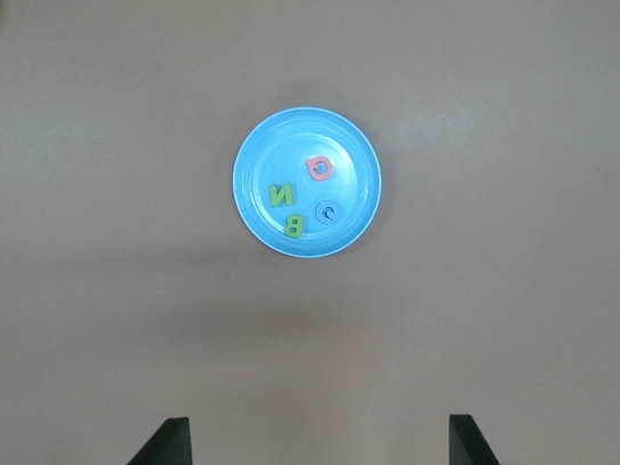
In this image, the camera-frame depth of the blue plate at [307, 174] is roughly 601 mm.
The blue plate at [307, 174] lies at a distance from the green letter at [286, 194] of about 38 mm.
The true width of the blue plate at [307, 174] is 196 mm.
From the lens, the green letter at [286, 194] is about 602 mm away.
